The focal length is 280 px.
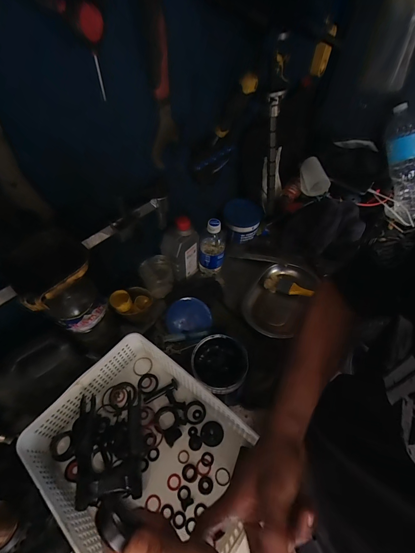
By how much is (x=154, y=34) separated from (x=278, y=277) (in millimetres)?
540

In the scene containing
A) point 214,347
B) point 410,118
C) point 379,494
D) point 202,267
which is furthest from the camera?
point 410,118

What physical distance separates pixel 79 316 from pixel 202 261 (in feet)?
1.134

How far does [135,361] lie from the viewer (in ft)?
1.852

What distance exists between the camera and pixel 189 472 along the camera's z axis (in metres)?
0.450

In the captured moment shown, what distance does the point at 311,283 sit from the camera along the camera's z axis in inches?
28.16

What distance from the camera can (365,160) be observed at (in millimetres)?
894

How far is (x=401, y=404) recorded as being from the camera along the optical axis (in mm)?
229

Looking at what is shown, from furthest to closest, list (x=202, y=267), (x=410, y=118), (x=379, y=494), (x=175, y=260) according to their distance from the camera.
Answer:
(x=410, y=118)
(x=202, y=267)
(x=175, y=260)
(x=379, y=494)

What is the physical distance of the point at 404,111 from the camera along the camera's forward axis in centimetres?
86.3

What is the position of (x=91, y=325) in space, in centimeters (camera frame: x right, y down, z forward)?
(-18.4, 7.8, 44.0)

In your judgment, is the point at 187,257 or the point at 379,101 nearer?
the point at 187,257

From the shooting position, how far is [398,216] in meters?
0.855

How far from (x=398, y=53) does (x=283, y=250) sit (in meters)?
0.459

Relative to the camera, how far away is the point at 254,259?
2.488 ft

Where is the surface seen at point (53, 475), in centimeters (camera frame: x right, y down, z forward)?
(-24.3, 31.2, 43.6)

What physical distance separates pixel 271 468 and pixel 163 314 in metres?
0.423

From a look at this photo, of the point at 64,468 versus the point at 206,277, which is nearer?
the point at 64,468

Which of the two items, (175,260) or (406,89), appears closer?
(175,260)

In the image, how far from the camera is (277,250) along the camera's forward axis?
30.81 inches

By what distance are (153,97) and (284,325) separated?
0.514 metres

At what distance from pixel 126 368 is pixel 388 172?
958 millimetres

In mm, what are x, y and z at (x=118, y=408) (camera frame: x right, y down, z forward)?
(-166, 246, 518)
